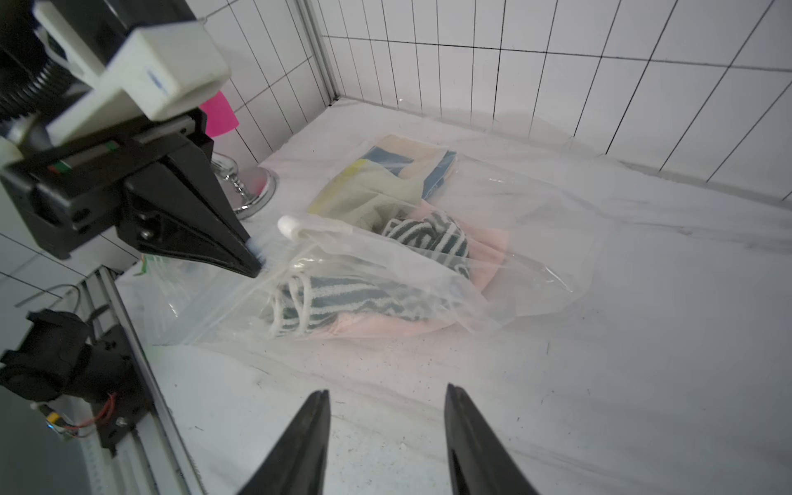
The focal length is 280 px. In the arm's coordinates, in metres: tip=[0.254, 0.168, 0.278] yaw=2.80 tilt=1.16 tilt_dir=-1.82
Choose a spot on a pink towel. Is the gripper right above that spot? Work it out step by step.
Pink towel: pixel (488, 241)
Spot straight below the gripper: (439, 464)
Gap right in the image: about 0.105 m
Gap up in the image: about 0.263 m
Image right, in the arm's axes = (cos(yaw), sin(yaw)) = (cos(2.80), sin(2.80)) = (-0.942, 0.335)
Image up, in the arm's axes = (-sin(yaw), cos(yaw)) = (-0.335, -0.942)
Move = gap right * image right + gap up * image up = 0.105 * (-0.942, 0.335) + 0.263 * (-0.335, -0.942) = (-0.187, -0.213) m
Target = tip + move = (0.254, 0.168) + (-0.187, -0.213) = (0.067, -0.045) m
Length of the move = sqrt((-0.187)^2 + (-0.213)^2) = 0.283 m
Lined up (within 0.02 m)? 0.283 >= 0.02, so no
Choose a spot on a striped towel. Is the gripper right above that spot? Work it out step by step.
Striped towel: pixel (441, 241)
Spot straight below the gripper: (439, 464)
Gap right in the image: about 0.033 m
Gap up in the image: about 0.250 m
Image right, in the arm's axes = (cos(yaw), sin(yaw)) = (cos(2.80), sin(2.80)) = (-0.942, 0.335)
Image up, in the arm's axes = (-sin(yaw), cos(yaw)) = (-0.335, -0.942)
Move = gap right * image right + gap up * image up = 0.033 * (-0.942, 0.335) + 0.250 * (-0.335, -0.942) = (-0.115, -0.224) m
Target = tip + move = (0.254, 0.168) + (-0.115, -0.224) = (0.139, -0.056) m
Length of the move = sqrt((-0.115)^2 + (-0.224)^2) = 0.252 m
Lined up (within 0.02 m)? 0.252 >= 0.02, so no
